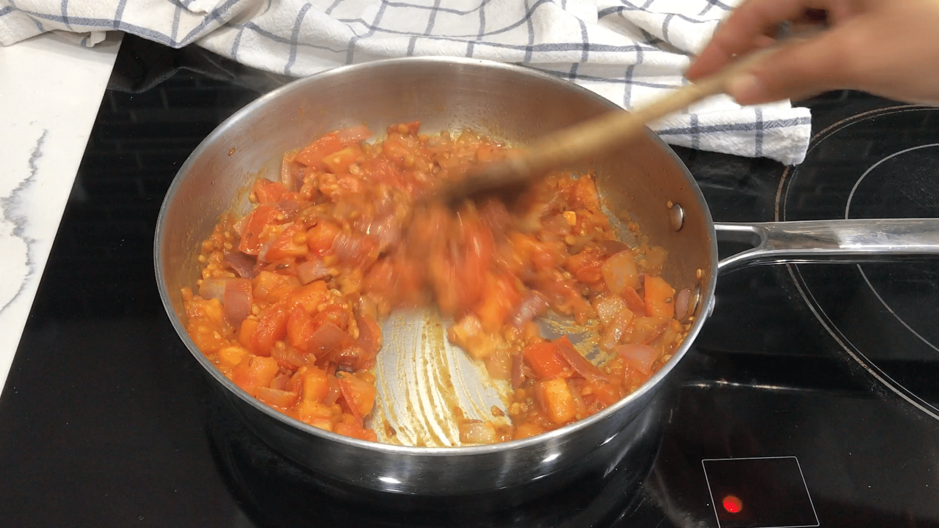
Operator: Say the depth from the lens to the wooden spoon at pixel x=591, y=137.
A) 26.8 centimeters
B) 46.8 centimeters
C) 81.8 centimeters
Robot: B)
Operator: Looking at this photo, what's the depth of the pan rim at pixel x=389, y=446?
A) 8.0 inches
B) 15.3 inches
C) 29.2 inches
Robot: B)
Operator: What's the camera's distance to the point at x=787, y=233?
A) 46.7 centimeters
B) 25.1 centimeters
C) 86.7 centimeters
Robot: A)
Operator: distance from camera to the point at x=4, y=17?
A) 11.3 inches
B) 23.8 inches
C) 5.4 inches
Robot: B)
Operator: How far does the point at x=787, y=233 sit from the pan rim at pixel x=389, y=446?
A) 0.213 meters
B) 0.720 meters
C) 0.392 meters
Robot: A)
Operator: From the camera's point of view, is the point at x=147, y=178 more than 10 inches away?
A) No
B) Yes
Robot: B)
